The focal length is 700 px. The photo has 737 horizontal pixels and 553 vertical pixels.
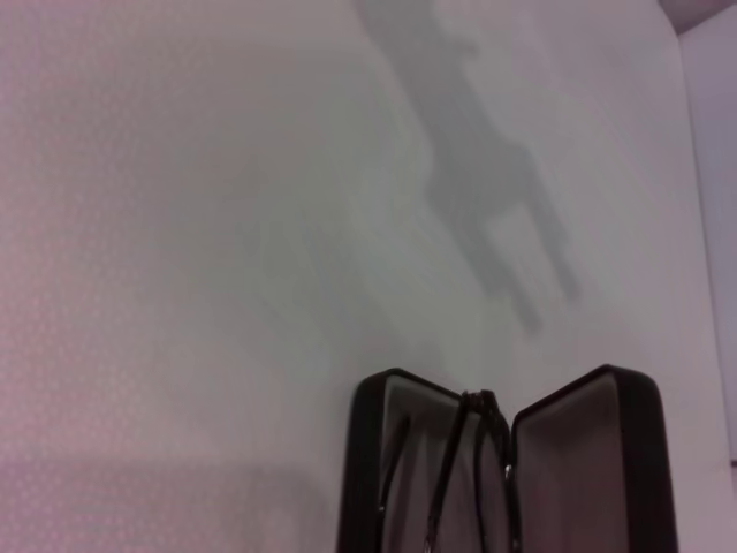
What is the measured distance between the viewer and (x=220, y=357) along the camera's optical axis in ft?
0.573

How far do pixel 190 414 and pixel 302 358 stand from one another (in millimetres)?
37

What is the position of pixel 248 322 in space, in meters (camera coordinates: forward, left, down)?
(0.183, 0.034, 0.011)

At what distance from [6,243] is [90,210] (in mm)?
20

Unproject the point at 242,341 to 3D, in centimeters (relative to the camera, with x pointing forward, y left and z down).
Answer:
(18.0, 3.5, 1.6)

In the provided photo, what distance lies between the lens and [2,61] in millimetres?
154

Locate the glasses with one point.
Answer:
[450,456]

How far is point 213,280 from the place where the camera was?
0.178m

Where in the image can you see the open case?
(599, 462)

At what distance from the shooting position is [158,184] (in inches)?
6.85

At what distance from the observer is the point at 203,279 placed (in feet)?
0.579

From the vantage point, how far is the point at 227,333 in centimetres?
17.7

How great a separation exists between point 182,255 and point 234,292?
17 millimetres

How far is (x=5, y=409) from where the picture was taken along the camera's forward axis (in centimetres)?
13.8

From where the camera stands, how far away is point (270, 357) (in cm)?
18.5

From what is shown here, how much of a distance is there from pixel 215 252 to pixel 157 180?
23mm
